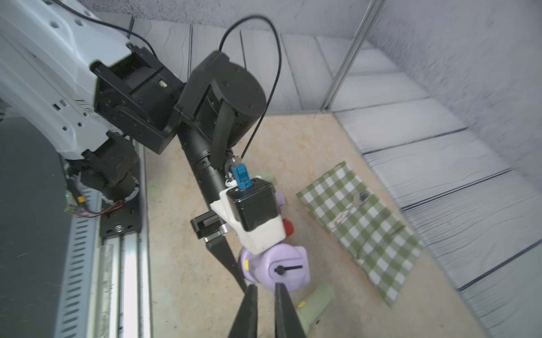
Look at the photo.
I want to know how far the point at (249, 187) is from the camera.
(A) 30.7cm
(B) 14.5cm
(B)
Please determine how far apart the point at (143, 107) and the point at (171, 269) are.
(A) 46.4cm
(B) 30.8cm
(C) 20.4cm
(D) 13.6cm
(B)
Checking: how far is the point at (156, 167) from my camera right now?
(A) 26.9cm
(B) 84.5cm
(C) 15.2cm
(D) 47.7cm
(D)
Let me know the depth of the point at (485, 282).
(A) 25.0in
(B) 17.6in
(B)
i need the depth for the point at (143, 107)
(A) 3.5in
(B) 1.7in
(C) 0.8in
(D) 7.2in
(D)
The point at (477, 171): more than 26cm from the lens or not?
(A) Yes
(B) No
(A)
